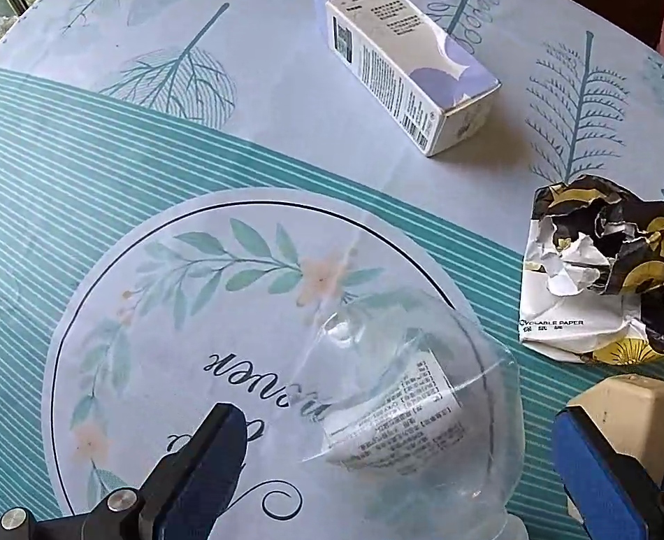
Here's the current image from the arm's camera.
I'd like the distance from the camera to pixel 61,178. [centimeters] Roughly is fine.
Approximately 19 cm.
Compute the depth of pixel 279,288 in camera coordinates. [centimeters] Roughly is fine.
Approximately 17 cm.
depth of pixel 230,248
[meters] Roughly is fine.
Approximately 0.18 m.
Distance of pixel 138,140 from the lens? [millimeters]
Approximately 196 mm.
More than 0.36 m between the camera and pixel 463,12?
Nope.
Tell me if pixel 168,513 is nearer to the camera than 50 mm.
Nope.
